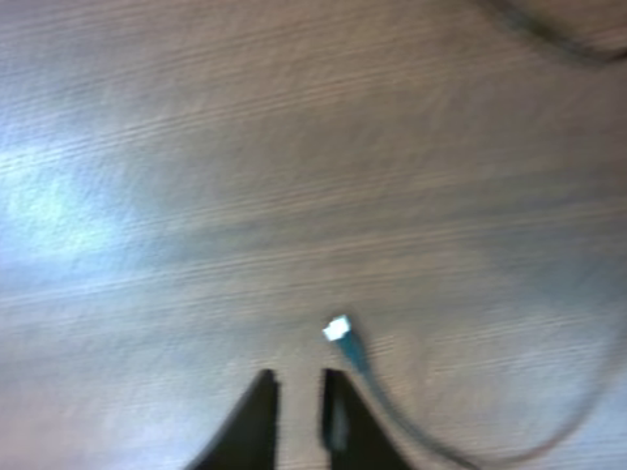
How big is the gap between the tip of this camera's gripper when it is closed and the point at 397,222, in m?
0.106

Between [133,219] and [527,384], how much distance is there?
19.7 centimetres

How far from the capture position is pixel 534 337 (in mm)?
193

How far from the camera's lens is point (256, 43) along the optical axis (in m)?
0.172

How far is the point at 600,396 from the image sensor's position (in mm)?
197

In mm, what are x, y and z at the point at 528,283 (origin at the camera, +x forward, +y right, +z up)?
(188, 95, -22)

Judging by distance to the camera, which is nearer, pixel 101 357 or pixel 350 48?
pixel 350 48

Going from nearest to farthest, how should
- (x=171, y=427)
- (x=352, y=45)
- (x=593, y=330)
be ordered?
(x=352, y=45) → (x=593, y=330) → (x=171, y=427)

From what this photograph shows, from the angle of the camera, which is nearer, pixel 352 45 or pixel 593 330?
pixel 352 45

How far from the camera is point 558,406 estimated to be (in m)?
0.200

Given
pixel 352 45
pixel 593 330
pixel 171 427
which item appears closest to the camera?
pixel 352 45

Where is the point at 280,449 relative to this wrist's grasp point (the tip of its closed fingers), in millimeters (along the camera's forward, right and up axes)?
(118, -15, -74)

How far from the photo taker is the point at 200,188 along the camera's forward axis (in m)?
0.186

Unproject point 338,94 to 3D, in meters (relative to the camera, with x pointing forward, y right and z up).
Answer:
(0.174, 0.010, 0.058)

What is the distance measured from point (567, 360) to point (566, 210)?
7.0cm

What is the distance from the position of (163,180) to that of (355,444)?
154 mm

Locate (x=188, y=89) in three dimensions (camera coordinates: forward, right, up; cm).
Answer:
(17.7, -5.3, 6.2)

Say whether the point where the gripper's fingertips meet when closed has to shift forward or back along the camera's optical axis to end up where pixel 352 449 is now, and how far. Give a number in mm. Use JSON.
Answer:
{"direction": "back", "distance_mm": 35}

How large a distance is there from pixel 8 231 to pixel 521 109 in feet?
0.771

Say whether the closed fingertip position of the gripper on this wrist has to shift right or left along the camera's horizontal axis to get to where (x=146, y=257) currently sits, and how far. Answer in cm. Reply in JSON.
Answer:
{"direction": "left", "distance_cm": 7.5}

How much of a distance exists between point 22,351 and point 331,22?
0.215m

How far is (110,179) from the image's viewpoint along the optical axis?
188mm

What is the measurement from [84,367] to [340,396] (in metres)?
0.183

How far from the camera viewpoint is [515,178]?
0.178 metres

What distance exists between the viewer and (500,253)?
0.608 ft

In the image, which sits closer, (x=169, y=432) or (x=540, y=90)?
(x=540, y=90)

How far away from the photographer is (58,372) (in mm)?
211
